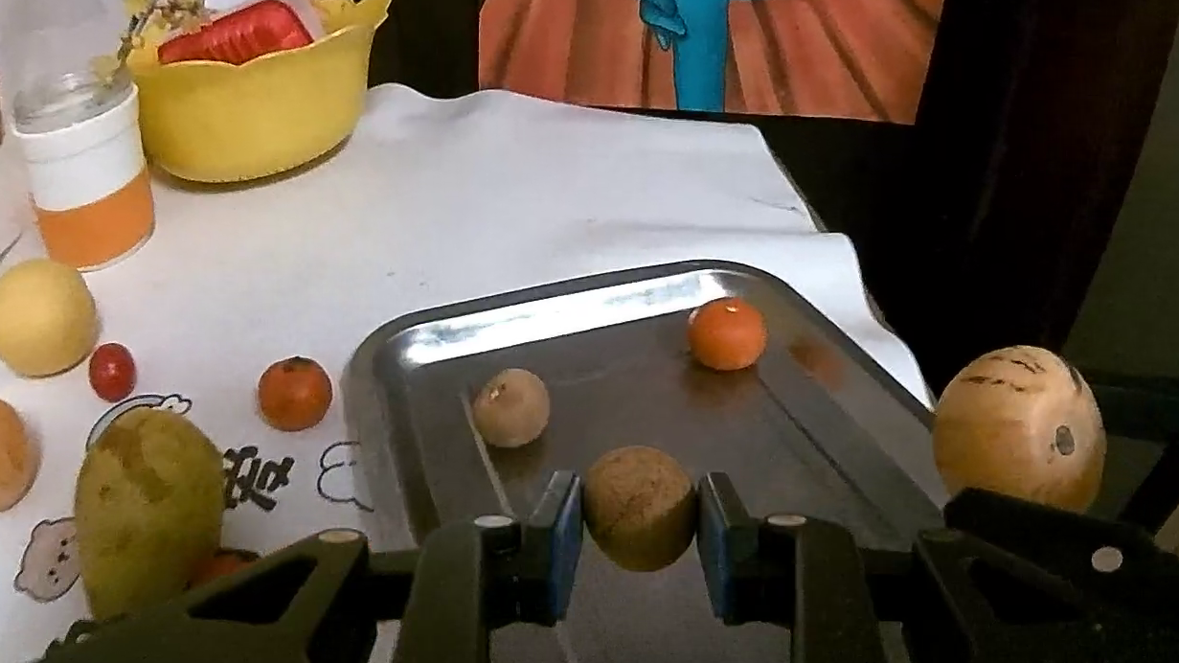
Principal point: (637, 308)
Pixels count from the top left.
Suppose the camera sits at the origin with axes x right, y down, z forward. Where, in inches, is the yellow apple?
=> -10.5, -0.1, 9.2
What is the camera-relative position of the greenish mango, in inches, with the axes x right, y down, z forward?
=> -5.6, 2.1, 6.4
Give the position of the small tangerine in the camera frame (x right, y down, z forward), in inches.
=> -5.2, 1.1, 9.8
